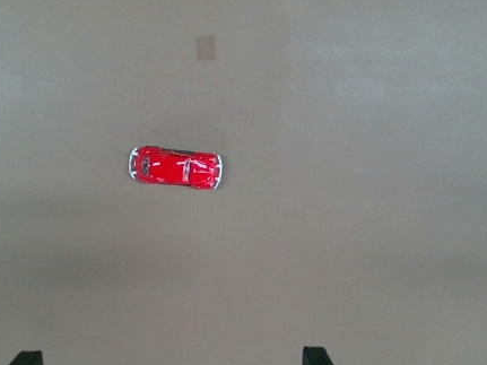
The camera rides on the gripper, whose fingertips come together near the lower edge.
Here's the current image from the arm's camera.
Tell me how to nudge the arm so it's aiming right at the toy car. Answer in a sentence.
To aim the arm at the toy car, jog it 2 cm left and 6 cm up.
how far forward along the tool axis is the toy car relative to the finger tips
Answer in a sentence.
The forward distance from the fingertips along the gripper's pointing direction to the toy car is 38 cm.
